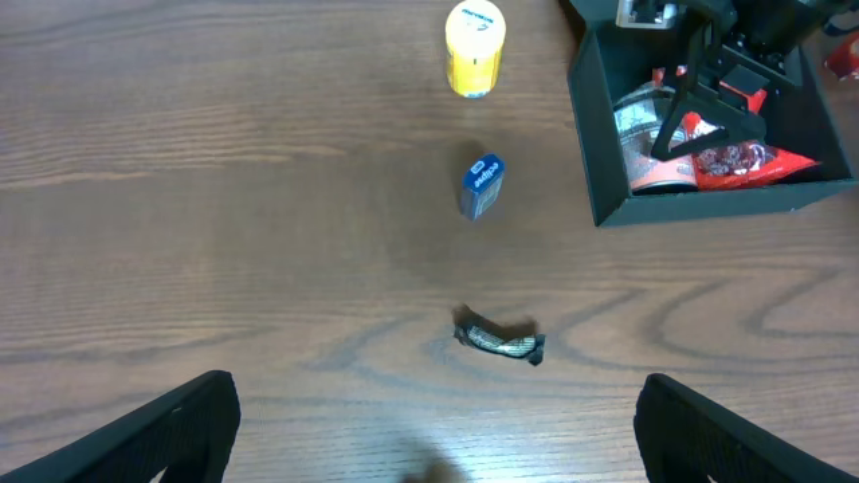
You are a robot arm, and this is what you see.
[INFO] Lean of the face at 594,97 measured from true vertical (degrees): 3°
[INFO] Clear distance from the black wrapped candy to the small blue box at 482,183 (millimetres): 87 mm
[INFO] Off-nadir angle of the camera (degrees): 16°
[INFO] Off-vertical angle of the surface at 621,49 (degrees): 3°
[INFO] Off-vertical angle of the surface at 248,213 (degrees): 90°
